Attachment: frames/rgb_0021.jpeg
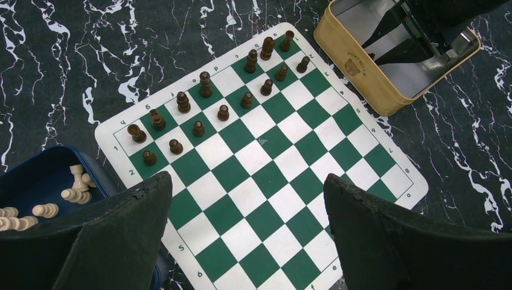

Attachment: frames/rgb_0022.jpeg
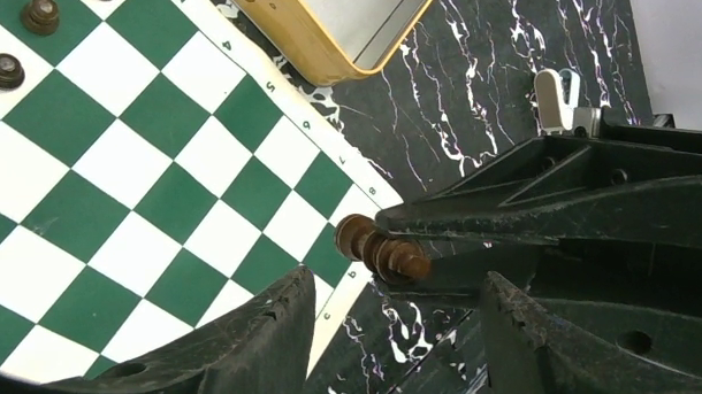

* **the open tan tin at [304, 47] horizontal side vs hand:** Left
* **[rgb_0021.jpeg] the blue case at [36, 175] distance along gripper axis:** 0.078 m
